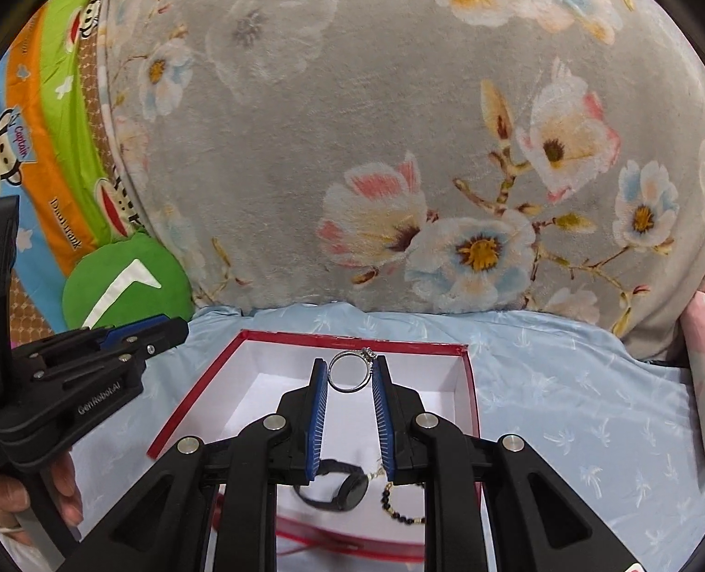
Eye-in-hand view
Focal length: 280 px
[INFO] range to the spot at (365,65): 27.7 centimetres
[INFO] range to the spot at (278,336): 39.9 centimetres
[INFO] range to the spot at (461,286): 45.2 centimetres
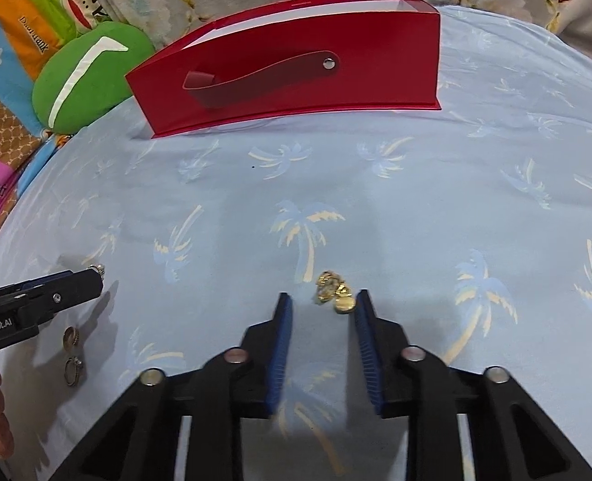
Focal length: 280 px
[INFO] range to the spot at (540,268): 10.8 centimetres
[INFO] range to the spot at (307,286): 13.9 centimetres
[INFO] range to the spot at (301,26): 18.2 centimetres
